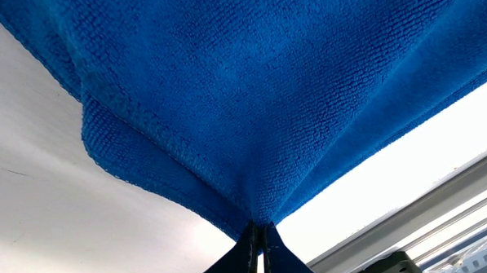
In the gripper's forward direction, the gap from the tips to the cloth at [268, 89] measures 2.4 centimetres.
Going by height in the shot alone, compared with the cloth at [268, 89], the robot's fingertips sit lower.
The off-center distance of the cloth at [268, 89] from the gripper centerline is 0.4 centimetres to the right.
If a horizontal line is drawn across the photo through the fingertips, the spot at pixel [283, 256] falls below it.
